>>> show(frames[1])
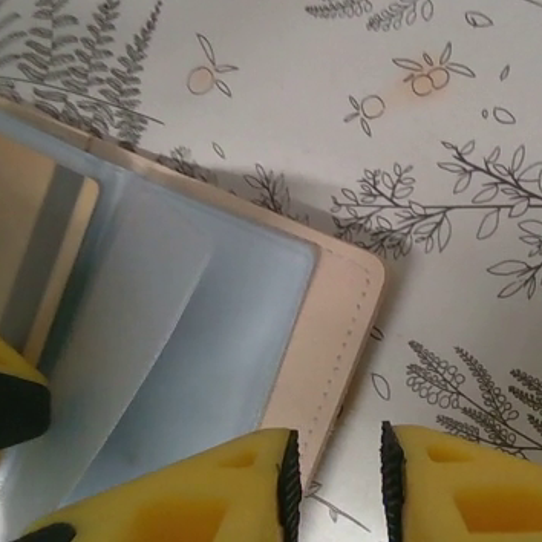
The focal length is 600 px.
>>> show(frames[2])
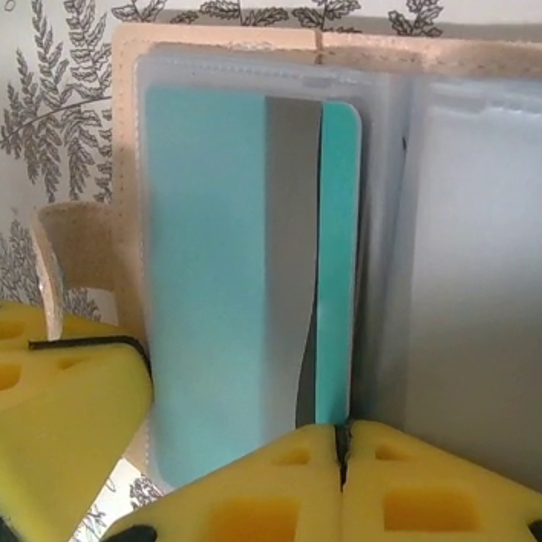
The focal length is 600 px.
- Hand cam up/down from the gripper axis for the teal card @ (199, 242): up
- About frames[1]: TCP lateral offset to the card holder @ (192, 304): left by 4 cm
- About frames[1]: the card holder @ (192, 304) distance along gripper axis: 6 cm
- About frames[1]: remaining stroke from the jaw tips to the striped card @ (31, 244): 8 cm
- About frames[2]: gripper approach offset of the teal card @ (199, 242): 3 cm
